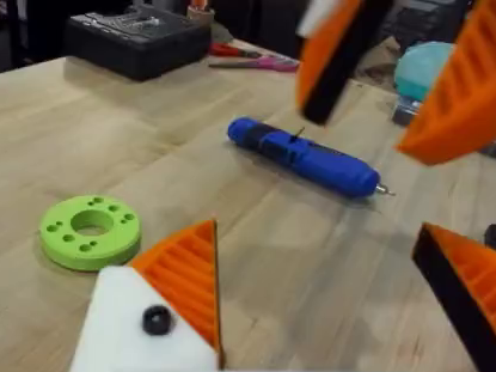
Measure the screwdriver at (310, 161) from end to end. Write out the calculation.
Real size ≈ 22.4 cm
Edges: (229, 129), (387, 192)
Size in the image = √((387 - 229)² + (192 - 129)²) = 170 px
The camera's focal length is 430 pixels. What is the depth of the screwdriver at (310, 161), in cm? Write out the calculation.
Depth = focal length × real size / size in the image = 430 × 22.4 / 170 = 56.7 cm
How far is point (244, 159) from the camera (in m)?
0.576
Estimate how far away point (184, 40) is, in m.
0.779
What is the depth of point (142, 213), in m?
0.451
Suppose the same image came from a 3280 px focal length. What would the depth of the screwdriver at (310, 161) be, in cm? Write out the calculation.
Depth = focal length × real size / size in the image = 3280 × 22.4 / 170 = 432.2 cm
